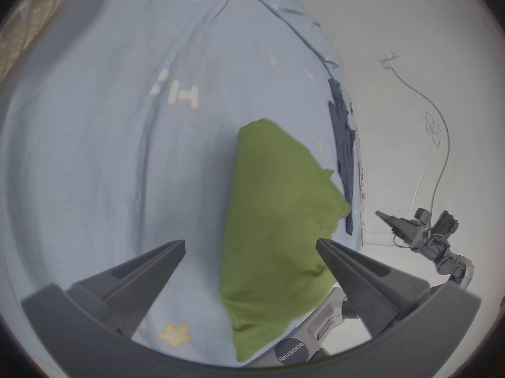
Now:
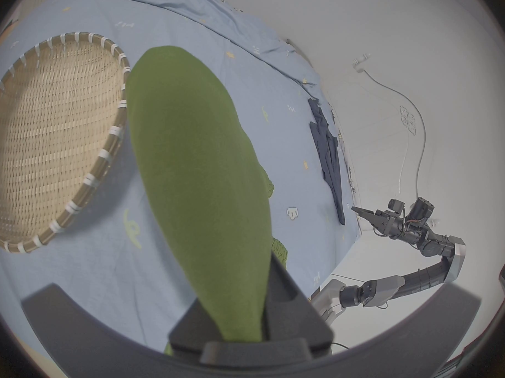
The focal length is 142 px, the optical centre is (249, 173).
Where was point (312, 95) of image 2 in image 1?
[333, 77]
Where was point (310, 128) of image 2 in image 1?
[329, 108]
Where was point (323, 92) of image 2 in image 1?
[345, 83]
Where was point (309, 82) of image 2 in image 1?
[332, 61]
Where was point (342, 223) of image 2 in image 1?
[349, 233]
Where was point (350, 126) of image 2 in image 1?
[369, 124]
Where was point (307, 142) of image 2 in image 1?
[325, 120]
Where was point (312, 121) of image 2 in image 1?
[331, 101]
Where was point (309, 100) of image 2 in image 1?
[330, 80]
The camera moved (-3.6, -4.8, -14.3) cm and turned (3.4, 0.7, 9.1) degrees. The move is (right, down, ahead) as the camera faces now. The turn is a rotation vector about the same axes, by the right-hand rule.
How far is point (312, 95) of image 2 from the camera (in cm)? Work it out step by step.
Match in image 1: (333, 77)
Lens distortion: too large to triangulate
Depth ≈ 78.9 cm
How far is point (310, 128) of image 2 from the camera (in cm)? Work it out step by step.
Match in image 1: (329, 108)
Lens distortion: too large to triangulate
Depth ≈ 62.0 cm
